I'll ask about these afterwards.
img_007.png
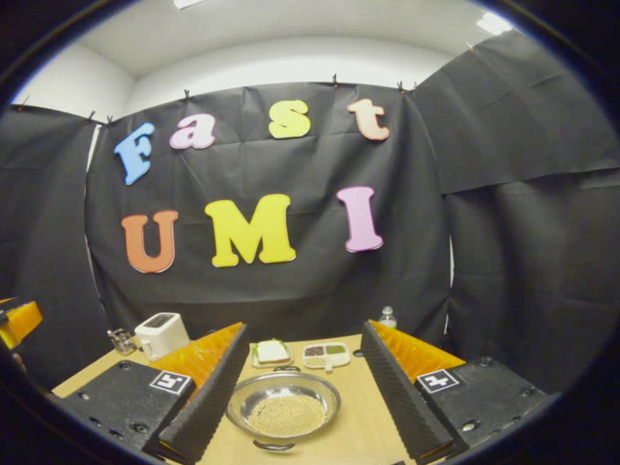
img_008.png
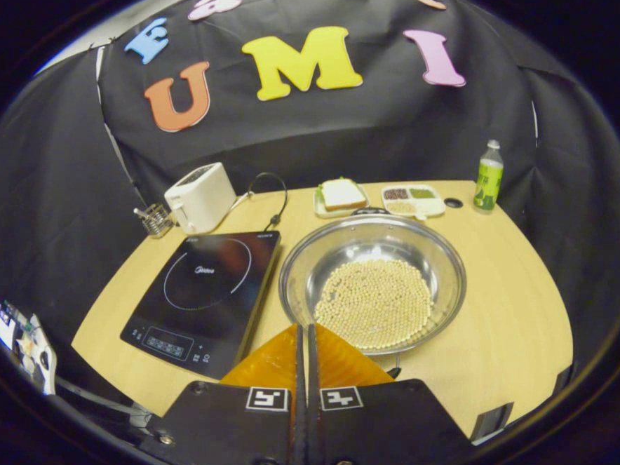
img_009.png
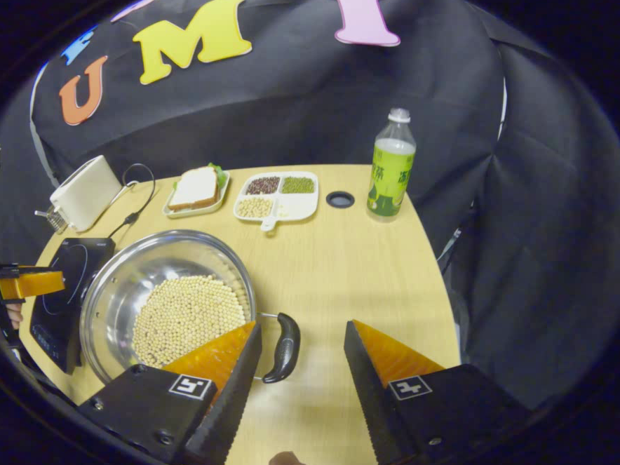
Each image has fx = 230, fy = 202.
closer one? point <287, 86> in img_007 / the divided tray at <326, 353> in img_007 divided tray at <326, 353> in img_007
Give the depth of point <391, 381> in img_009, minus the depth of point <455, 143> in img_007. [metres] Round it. -0.71
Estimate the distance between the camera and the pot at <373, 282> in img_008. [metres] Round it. 0.36
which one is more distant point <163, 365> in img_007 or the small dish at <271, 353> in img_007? small dish at <271, 353> in img_007
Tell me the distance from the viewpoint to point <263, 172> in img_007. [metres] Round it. 0.94
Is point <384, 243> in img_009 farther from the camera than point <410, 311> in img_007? no
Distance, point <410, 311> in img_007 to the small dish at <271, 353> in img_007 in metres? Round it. 0.65
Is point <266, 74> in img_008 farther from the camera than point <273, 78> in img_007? no
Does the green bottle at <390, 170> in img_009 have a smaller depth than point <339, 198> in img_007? yes
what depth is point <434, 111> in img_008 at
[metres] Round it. 0.58
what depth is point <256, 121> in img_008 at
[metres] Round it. 0.69
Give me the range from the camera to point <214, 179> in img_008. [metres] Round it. 0.62
